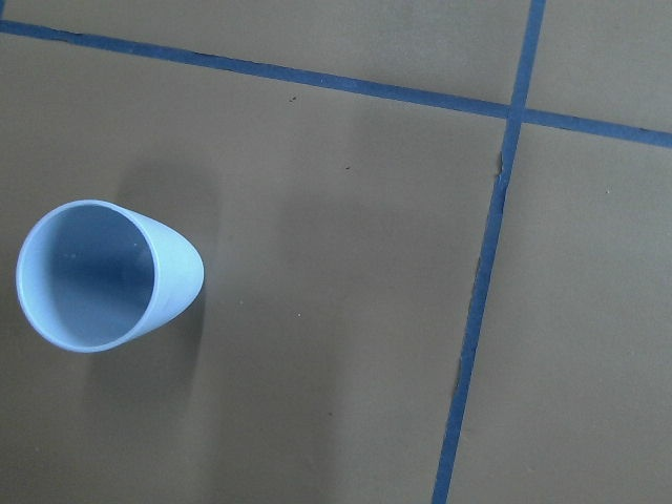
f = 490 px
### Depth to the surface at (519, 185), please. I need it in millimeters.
339 mm

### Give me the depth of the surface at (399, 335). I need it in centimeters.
34.1 cm

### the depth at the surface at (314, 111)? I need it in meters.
0.350 m

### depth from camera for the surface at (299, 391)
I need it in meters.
0.345 m

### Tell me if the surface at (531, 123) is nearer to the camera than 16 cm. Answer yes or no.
No

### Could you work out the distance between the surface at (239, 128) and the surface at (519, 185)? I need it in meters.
0.203 m

